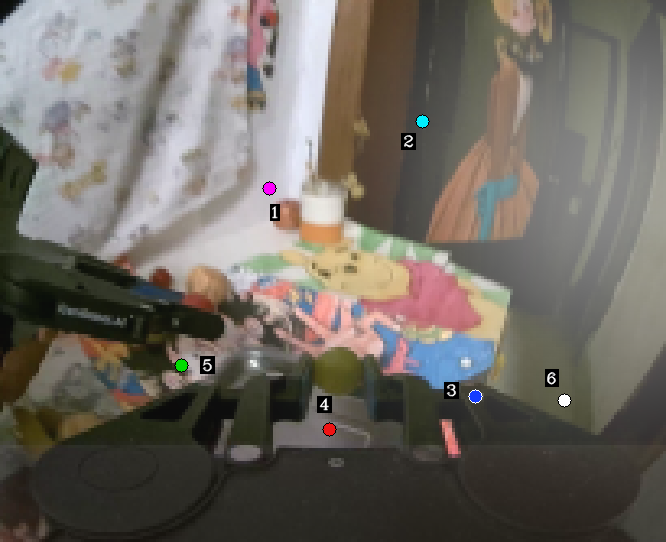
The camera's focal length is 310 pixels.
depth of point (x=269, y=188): 596 mm
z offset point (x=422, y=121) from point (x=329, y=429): 423 mm
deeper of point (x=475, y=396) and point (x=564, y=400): point (x=564, y=400)
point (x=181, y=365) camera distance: 276 mm
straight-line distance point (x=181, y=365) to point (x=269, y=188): 423 mm
